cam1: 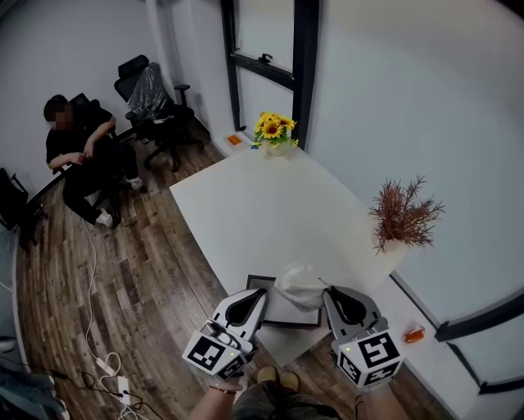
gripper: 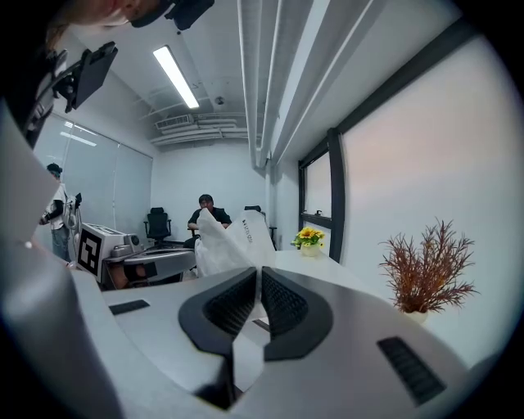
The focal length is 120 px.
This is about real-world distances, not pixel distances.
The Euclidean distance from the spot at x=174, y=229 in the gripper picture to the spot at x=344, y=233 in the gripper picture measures 358 cm.
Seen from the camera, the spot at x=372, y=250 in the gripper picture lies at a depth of 68 cm.
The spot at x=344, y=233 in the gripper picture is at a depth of 101 cm.
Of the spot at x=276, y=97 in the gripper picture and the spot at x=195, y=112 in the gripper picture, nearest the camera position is the spot at x=276, y=97 in the gripper picture.
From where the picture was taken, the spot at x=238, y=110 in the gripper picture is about 242 cm away.
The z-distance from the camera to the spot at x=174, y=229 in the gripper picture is 286 cm.
